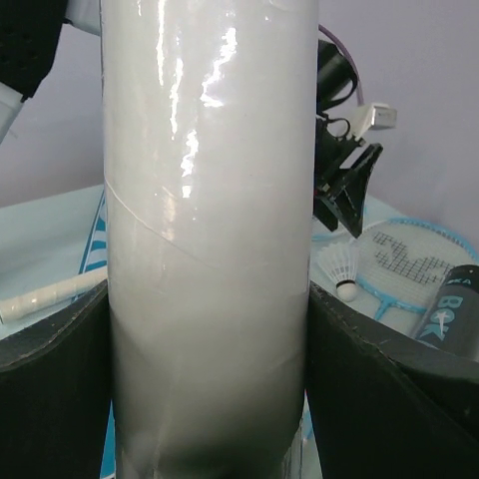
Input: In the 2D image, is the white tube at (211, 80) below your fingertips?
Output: No.
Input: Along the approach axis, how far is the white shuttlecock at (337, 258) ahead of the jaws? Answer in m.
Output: Something like 0.248 m.
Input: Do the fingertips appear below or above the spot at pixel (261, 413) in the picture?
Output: In the picture, the fingertips are above the spot at pixel (261, 413).
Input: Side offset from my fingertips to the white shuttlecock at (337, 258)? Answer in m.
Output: 0.179 m to the right, approximately.
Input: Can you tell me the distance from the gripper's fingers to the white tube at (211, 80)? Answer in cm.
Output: Something like 8.2 cm.
